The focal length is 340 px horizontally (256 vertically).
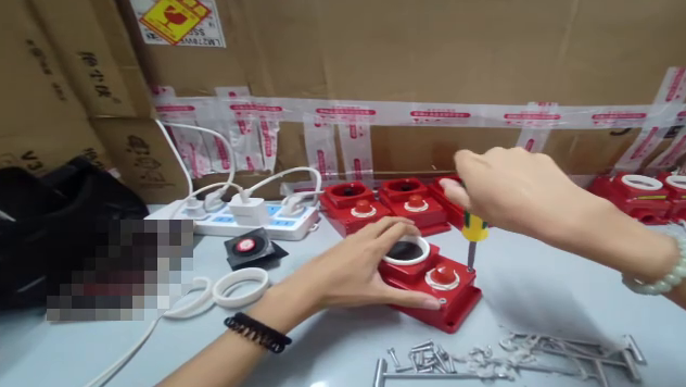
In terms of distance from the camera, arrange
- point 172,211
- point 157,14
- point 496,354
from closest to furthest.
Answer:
point 496,354
point 157,14
point 172,211

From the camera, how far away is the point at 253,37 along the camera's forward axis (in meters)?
0.440

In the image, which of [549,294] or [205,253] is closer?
[549,294]

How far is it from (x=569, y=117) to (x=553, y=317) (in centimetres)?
34.8

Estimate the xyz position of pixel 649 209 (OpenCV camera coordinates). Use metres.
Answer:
(0.450, 0.034, 0.425)

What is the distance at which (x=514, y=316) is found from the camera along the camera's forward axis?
316 mm

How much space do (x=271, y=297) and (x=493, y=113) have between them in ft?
1.286

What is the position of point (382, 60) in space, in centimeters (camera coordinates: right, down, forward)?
(5.1, -22.3, 42.1)

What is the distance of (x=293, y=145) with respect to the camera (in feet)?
1.771

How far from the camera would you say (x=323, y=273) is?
30.9 centimetres

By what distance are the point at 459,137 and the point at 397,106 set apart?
0.113m

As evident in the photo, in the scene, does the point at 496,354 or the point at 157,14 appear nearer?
the point at 496,354

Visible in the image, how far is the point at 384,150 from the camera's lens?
0.511 metres

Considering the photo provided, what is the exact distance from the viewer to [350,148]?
1.727 ft

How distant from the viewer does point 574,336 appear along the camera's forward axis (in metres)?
0.283

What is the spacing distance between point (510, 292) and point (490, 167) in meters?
0.226

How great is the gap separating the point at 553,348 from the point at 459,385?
0.301 feet

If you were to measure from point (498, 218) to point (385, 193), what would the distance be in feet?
1.001

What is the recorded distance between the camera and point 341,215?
0.480 metres

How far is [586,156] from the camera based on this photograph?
0.478m

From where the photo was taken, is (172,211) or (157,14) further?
(172,211)

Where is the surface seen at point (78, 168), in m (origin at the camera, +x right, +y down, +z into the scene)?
(-0.321, -0.045, 0.514)

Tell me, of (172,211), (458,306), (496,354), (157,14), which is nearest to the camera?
(496,354)
